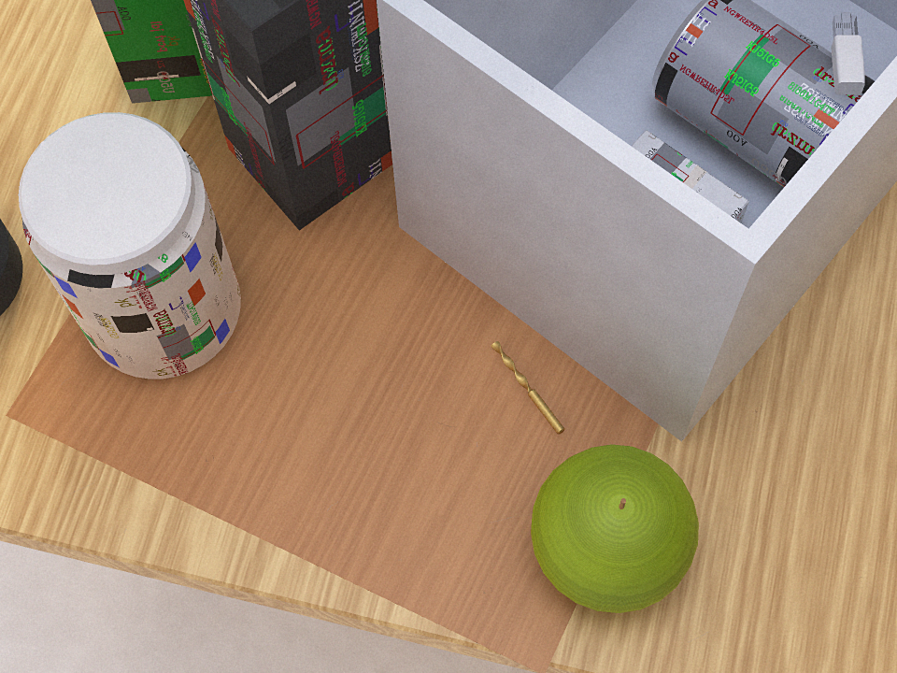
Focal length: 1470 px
**Question:** The jar: how wide?
[a] 0.085 meters
[b] 0.169 meters
**Answer:** a

**Question:** What's the z-distance of the plug from the camera?
[a] 0.772 meters
[b] 1.666 meters
**Answer:** a

**Question:** How far away from the viewer does the drill bit sit?
[a] 0.792 meters
[b] 0.497 meters
[c] 2.008 meters
[d] 1.261 meters
**Answer:** a

